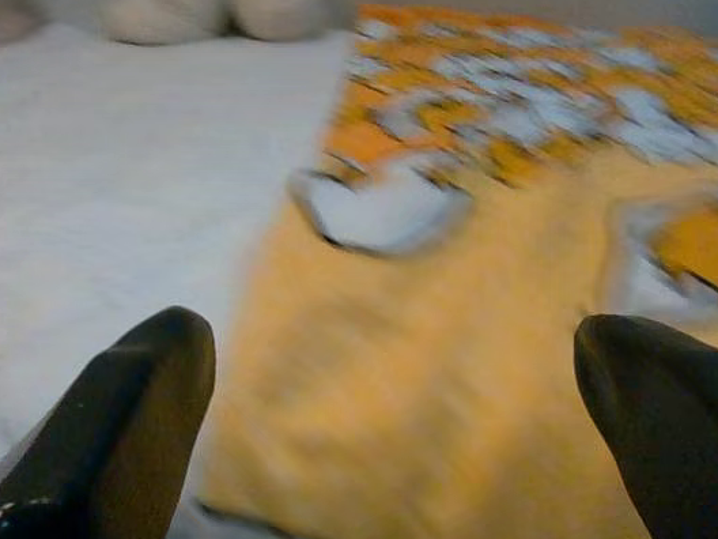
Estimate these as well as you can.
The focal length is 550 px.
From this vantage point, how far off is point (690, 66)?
96.3 cm
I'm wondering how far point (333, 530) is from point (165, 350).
23.5 cm
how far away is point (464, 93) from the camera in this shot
78.8 cm
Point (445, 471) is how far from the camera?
29.0 cm
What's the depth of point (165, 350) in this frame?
8.2 cm
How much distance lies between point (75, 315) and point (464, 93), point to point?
60.2 cm
